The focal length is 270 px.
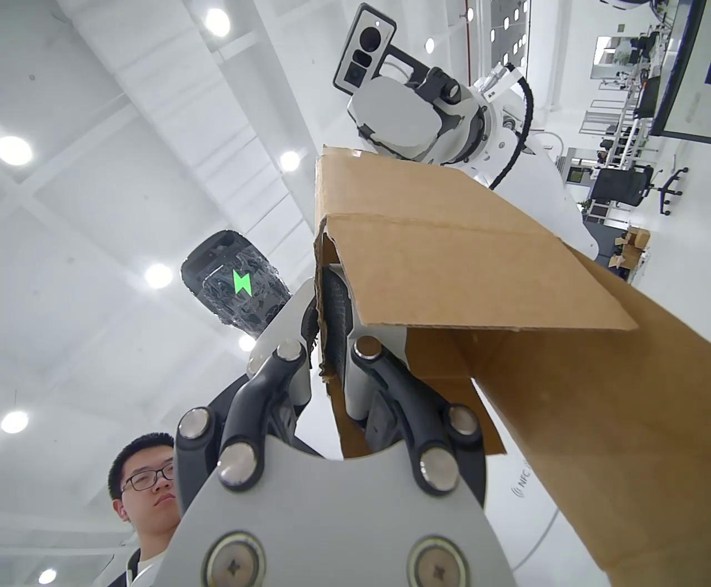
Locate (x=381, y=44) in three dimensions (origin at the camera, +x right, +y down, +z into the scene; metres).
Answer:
(0.031, -0.199, 0.212)

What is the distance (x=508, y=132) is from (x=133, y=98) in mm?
3368

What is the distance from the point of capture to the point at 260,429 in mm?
63

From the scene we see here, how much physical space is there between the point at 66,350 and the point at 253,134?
297.4cm

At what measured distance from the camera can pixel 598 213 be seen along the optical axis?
11.599ft

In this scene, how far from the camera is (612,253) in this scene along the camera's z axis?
2944 mm

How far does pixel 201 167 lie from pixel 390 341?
3392 millimetres

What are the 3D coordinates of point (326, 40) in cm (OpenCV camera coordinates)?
(-25.6, -330.9, 345.0)

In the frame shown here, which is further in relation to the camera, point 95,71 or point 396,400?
point 95,71

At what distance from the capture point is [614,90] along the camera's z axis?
3690 mm

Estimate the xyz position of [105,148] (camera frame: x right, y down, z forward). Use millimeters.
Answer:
(-2194, -1248, 2313)

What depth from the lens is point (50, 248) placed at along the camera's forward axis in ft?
7.183

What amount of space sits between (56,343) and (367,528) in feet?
11.998

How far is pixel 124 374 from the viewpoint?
2.841 meters

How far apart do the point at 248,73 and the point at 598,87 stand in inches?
212.26

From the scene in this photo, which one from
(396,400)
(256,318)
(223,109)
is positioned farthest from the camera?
(223,109)

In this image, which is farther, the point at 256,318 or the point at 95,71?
the point at 95,71

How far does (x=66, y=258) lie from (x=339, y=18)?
436.9cm

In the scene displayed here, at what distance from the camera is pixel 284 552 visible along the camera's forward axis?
0.145 ft

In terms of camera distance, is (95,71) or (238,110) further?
(238,110)

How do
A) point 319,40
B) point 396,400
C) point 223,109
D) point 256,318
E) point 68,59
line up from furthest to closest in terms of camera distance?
point 319,40 → point 223,109 → point 68,59 → point 256,318 → point 396,400

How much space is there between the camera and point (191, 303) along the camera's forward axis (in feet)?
10.008

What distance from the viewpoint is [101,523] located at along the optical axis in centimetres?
309.4
